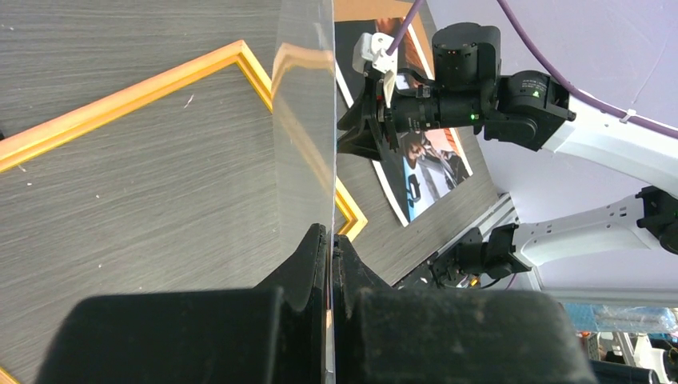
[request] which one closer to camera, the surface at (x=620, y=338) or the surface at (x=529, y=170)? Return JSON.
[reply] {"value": "surface at (x=529, y=170)"}
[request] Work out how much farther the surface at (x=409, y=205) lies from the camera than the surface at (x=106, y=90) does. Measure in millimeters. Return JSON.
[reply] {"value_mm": 275}
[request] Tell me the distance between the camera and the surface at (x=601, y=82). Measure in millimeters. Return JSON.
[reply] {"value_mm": 711}
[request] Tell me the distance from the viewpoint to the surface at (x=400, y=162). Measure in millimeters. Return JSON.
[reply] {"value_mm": 675}
